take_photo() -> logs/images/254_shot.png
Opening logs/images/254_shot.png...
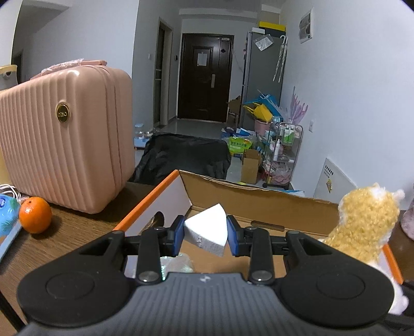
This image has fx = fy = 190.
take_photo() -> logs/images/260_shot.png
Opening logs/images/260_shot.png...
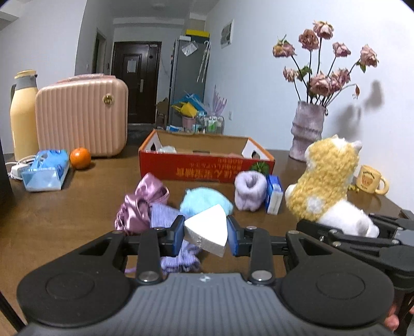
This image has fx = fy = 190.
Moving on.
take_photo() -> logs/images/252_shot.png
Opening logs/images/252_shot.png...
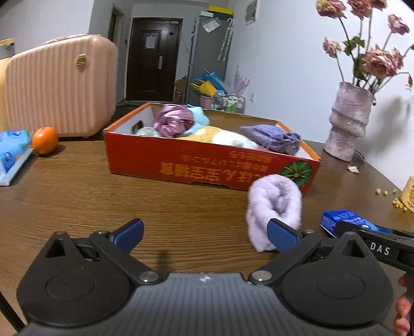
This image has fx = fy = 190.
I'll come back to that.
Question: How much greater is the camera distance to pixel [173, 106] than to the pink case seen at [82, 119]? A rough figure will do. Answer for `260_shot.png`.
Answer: 233 cm

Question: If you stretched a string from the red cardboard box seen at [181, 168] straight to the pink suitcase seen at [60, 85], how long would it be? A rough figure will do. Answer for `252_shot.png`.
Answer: 33 cm

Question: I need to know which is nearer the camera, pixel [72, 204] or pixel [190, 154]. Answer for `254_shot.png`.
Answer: pixel [72, 204]

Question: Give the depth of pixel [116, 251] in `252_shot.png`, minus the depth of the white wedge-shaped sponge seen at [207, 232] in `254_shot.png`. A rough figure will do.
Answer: -6 cm

